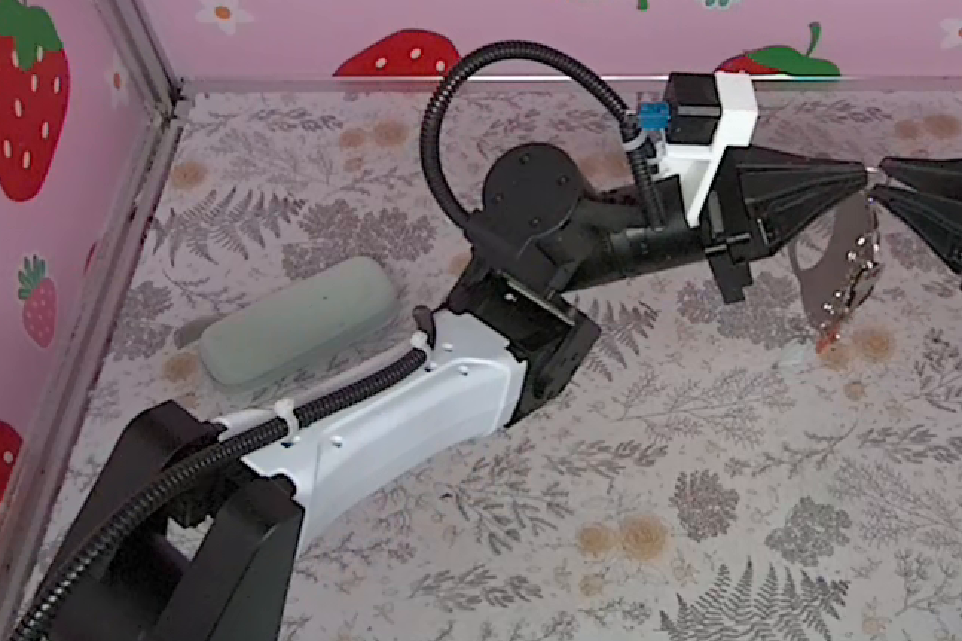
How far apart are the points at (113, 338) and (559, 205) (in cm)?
65.2
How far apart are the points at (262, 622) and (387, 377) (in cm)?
12.9
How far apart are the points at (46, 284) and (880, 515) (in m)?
0.803
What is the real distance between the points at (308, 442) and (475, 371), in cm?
11.3
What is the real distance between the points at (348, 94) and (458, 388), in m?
0.727
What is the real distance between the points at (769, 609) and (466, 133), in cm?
59.5
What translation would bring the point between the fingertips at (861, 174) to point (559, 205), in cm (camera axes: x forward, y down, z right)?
-6.9, 1.8, -17.9
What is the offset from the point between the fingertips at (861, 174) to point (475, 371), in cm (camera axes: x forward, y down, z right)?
-6.1, 10.9, -22.6
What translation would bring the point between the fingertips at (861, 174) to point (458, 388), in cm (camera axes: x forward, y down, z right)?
-7.2, 11.6, -23.3
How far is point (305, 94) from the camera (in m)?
1.236
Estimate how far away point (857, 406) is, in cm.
98.8
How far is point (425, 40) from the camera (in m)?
1.241
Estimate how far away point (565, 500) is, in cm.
93.4
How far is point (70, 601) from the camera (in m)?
0.472
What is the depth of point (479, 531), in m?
0.917
